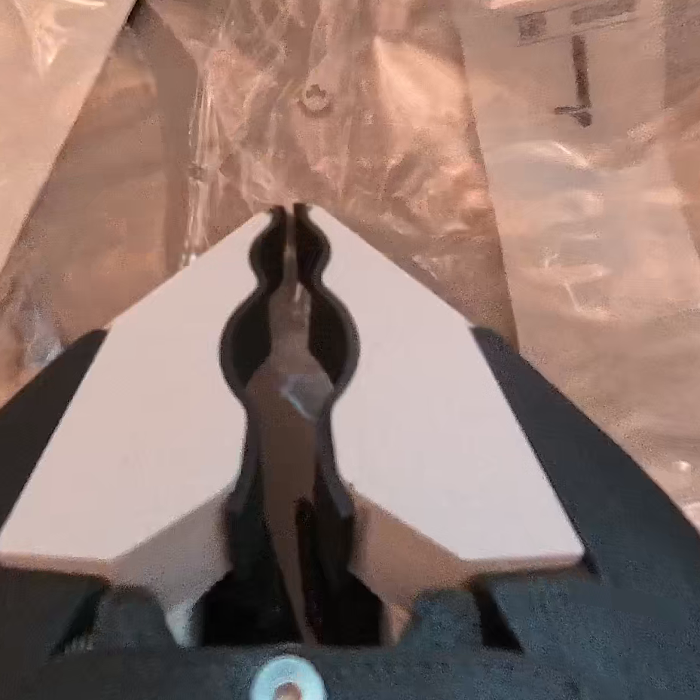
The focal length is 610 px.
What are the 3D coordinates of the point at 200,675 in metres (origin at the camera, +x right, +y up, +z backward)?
(-0.013, -0.026, -0.053)

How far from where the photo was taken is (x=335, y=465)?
7.5cm

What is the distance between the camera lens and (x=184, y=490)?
7.1cm

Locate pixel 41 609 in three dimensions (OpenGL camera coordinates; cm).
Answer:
(-3.0, -2.5, -6.0)

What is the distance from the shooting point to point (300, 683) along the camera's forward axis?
0.180 feet

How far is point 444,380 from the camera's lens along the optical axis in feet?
0.29

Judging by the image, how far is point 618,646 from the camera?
63 millimetres

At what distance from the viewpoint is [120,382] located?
8.4 cm

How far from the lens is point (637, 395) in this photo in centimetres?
14.7

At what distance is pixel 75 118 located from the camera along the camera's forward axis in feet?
0.50

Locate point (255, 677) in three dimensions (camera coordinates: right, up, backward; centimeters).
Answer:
(-0.8, -2.7, -5.4)

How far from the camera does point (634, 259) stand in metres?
0.14
